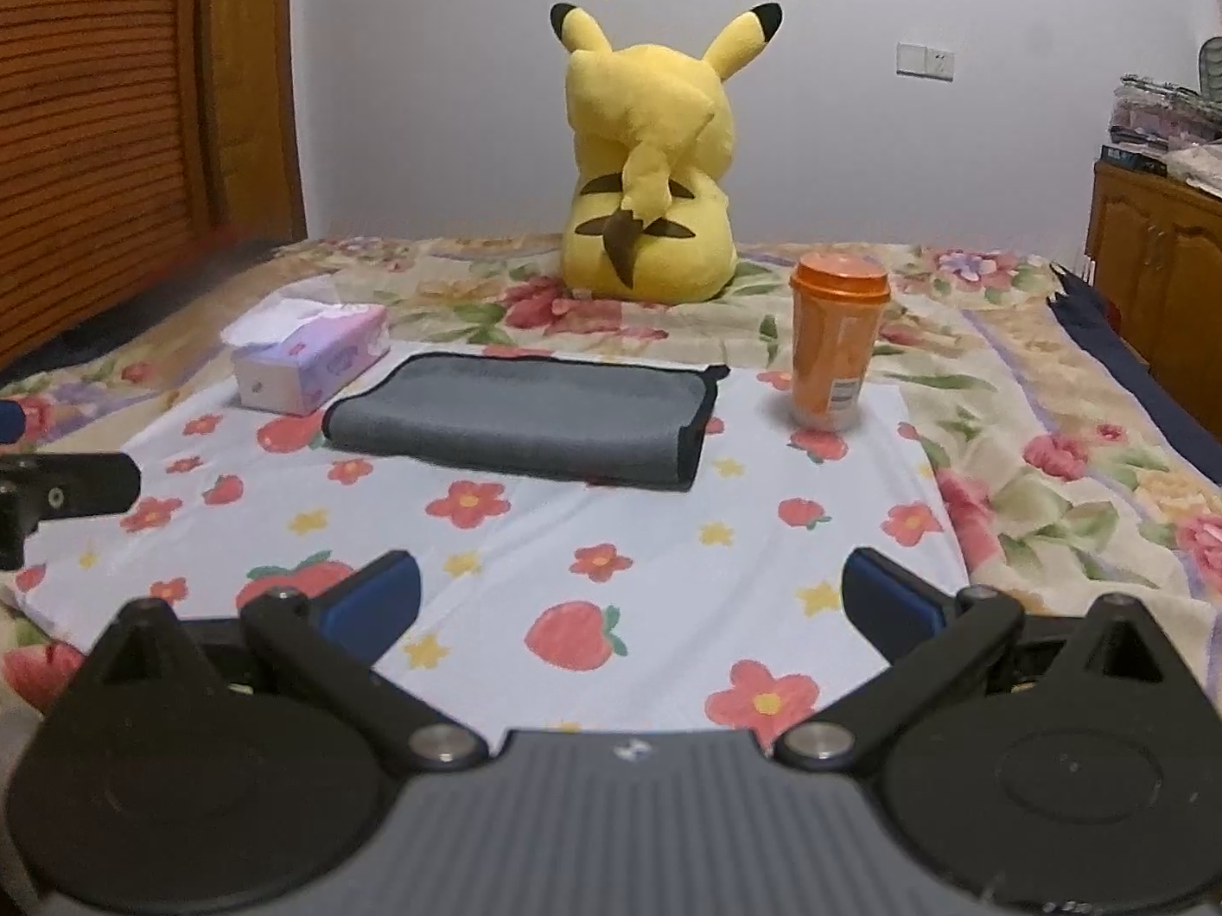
**Question:** The Pikachu plush and the orange cup: which one is nearer to the camera? Use a full sentence.
**Answer:** In the comparison between the Pikachu plush and the orange cup, the closer to the camera is the orange cup.

**Question:** Confirm or deny: the orange cup is wider than 0.093 m. Return a boolean.
**Answer:** False

**Question:** Tell me how far into the scene the tissue box sits, measured from the camera. Use a full sentence.
**Answer:** In this image, the depth of the tissue box is roughly 0.510 m.

**Question:** How far is the tissue box at (288, 378) away from the Pikachu plush at (648, 233)? Use a full sentence.
**Answer:** The vector from the tissue box at (288, 378) to the Pikachu plush at (648, 233) has a length of 0.471 m.

**Question:** Longest side of the orange cup — how long? Use a full sentence.
**Answer:** The maximum extent of the orange cup is roughly 0.144 m.

